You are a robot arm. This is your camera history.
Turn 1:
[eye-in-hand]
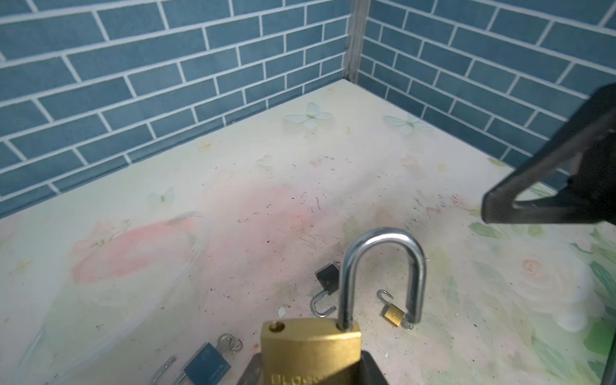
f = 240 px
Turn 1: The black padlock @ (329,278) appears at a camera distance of 0.324 meters.
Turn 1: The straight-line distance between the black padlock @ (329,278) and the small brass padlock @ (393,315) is 0.092 meters.
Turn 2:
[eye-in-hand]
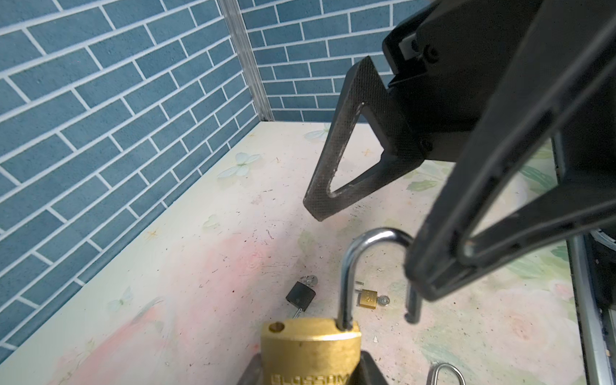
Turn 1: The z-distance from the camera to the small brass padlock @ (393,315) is 0.296 meters.
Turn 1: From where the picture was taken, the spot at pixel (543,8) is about 0.455 meters away.
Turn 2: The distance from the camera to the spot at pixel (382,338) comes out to 0.268 meters.
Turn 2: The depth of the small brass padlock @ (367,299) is 0.298 meters.
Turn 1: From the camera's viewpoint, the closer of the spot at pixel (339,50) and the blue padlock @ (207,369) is the blue padlock @ (207,369).
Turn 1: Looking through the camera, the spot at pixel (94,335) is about 0.281 meters away.
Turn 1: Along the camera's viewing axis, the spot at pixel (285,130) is 0.576 meters out.
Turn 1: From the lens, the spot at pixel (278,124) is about 0.589 meters away.
